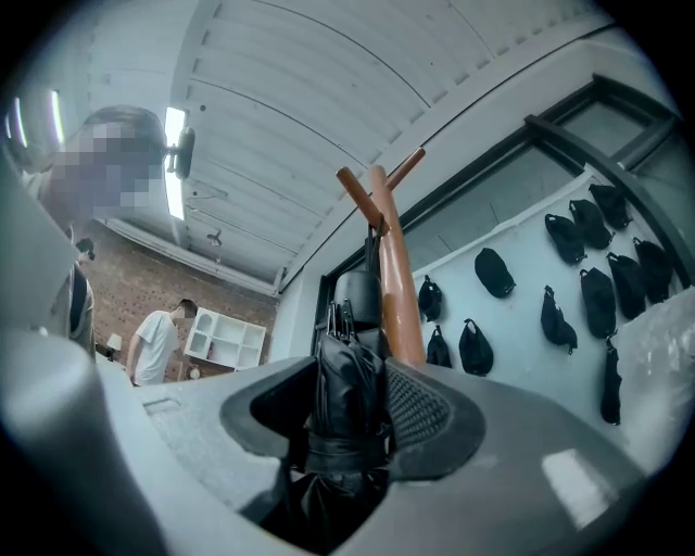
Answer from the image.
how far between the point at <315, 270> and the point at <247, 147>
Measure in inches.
About 62.4 inches, straight-line.

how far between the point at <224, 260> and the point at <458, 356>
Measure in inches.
About 130.1 inches, straight-line.

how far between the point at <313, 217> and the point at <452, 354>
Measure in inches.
About 69.8 inches, straight-line.

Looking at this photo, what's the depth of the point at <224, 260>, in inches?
Around 96.7 inches.

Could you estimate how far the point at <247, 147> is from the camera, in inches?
Looks like 42.2 inches.

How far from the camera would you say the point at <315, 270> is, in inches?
Somewhere near 85.7 inches.

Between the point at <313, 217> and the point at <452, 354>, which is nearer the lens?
The point at <452, 354> is closer.

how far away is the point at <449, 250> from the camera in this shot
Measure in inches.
Looks like 38.8 inches.

